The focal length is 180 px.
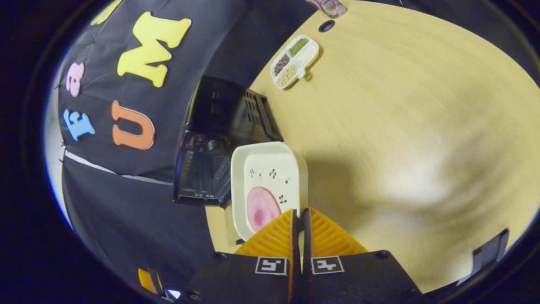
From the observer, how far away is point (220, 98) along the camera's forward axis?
334 mm

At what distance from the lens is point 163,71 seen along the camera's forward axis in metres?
0.528

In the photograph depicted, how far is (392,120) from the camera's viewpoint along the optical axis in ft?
0.562

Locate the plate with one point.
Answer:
(267,171)

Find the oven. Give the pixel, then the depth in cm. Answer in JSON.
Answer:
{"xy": [222, 150], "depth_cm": 28.9}

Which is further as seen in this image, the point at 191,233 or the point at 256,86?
the point at 191,233

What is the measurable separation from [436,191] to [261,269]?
0.613 ft

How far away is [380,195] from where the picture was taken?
0.568 ft

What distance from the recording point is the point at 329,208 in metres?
0.235

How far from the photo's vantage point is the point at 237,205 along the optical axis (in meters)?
0.248

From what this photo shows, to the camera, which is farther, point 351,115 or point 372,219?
point 351,115

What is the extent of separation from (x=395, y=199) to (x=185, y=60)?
0.751 m

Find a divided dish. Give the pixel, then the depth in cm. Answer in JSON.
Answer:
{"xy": [294, 61], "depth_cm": 34.6}

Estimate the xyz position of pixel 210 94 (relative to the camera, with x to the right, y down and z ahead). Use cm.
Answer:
(-13.0, -13.3, 32.7)

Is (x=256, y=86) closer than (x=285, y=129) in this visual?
No

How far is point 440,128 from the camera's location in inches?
4.59

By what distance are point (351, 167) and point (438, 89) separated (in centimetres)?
17.1

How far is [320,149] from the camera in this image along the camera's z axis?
0.886 ft

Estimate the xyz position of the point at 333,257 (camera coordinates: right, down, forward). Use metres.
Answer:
(0.028, 0.060, 0.066)

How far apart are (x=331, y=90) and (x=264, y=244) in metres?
0.275
